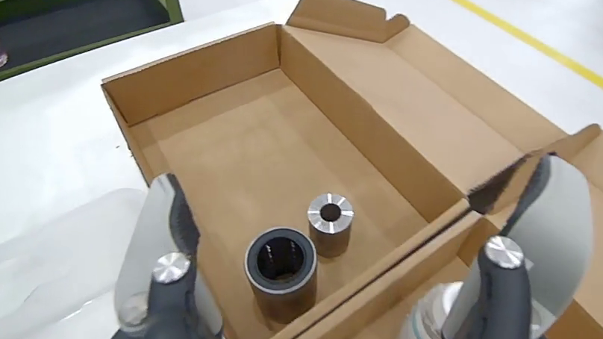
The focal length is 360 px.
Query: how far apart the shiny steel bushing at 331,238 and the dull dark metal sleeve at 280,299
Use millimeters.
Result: approx. 66 mm
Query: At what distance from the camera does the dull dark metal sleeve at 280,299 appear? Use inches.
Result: approx. 10.0 in
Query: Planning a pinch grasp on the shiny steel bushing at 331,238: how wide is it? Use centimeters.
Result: approx. 3.6 cm
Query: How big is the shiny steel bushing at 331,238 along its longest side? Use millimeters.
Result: approx. 59 mm
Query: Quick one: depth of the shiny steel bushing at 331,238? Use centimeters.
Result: approx. 29.9 cm
